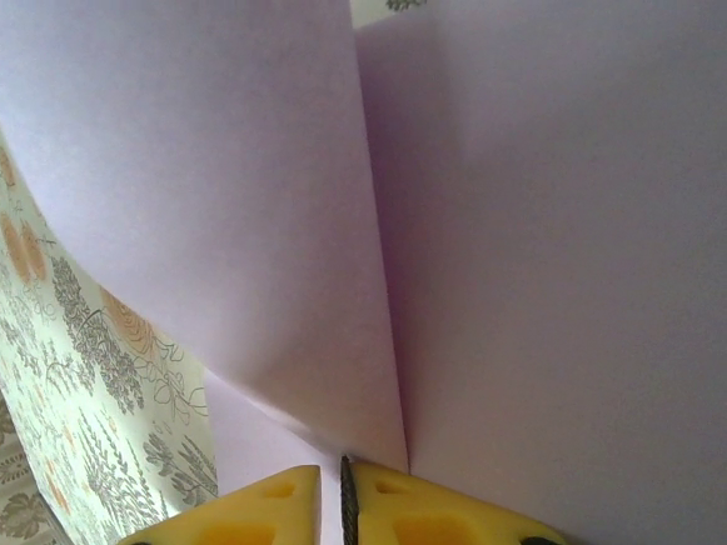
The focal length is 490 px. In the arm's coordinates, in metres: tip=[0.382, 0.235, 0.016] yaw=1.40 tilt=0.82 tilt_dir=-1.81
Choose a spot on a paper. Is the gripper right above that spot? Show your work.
Paper: pixel (528, 250)
Going straight down, the gripper lands at: (342, 481)
Gap right in the image ≈ 0.030 m
Gap up in the image ≈ 0.052 m
Image right, in the arm's axes = (cos(yaw), sin(yaw)) = (cos(1.40), sin(1.40)) = (0.170, 0.985)
Image up, in the arm's axes = (-sin(yaw), cos(yaw)) = (-0.985, 0.170)
Move = gap right * image right + gap up * image up = 0.030 * (0.170, 0.985) + 0.052 * (-0.985, 0.170) = (-0.046, 0.038) m
Goal = tip + move = (0.382, 0.235) + (-0.046, 0.038) = (0.336, 0.273) m
Length of the move = sqrt((-0.046)^2 + 0.038^2) = 0.060 m
Lined up (within 0.02 m)? 0.060 >= 0.02, so no
